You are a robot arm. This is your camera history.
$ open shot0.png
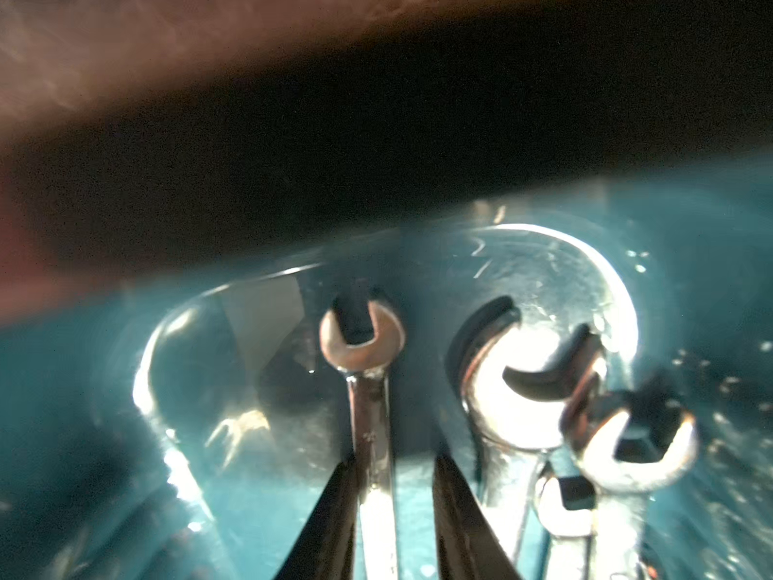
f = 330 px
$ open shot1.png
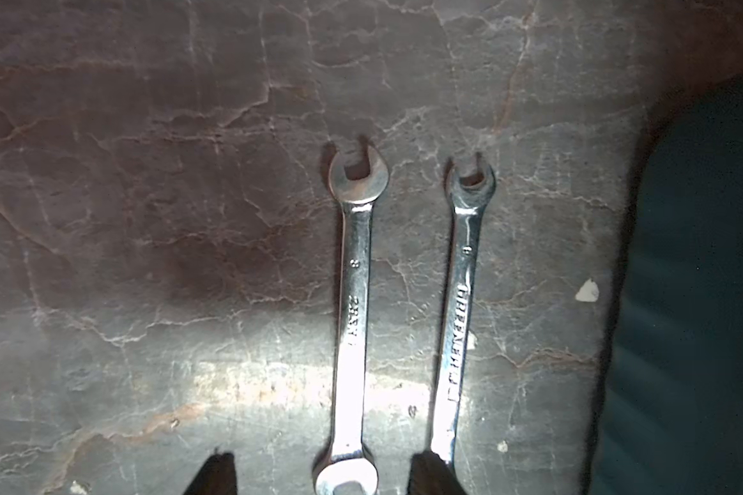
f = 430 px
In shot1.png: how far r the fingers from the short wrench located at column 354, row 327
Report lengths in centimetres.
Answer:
About 5.6 cm straight-line.
